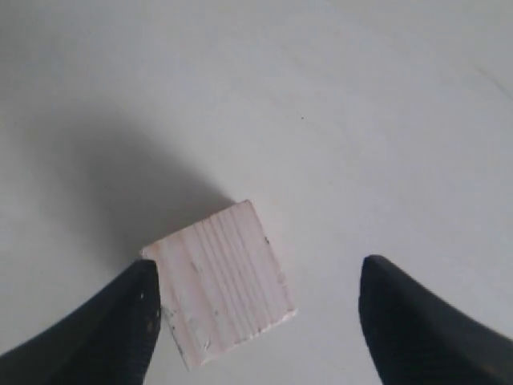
Centering the tool tip on the small cube calls for a sideways translation of 0.5 inches left.
Going by the hand-eye camera, the hand must shift toward the small cube down.
For the fingertips to be even with the small cube, the arm must advance 1.2 inches.
